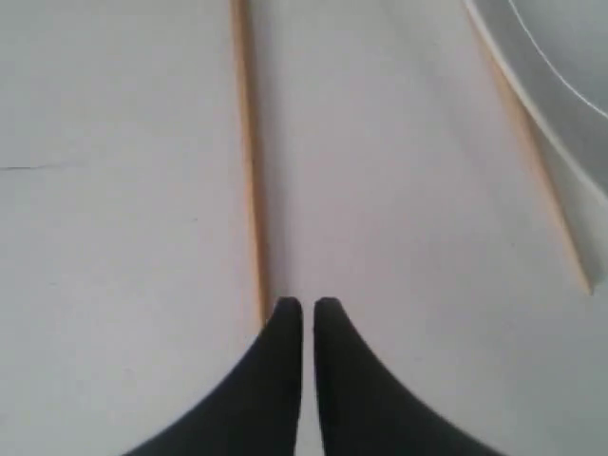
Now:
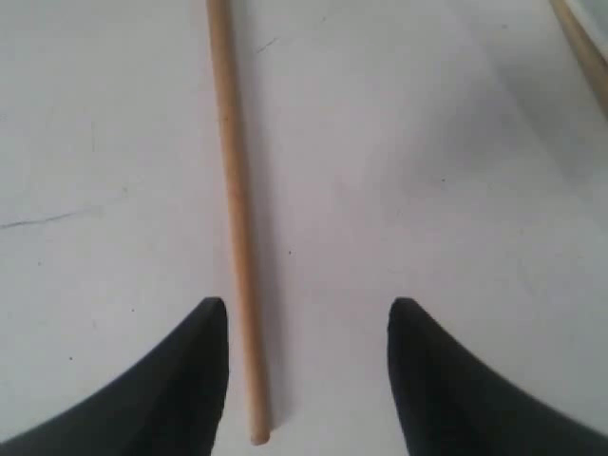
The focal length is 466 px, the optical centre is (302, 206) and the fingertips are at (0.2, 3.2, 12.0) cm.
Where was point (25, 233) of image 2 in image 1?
[19, 175]
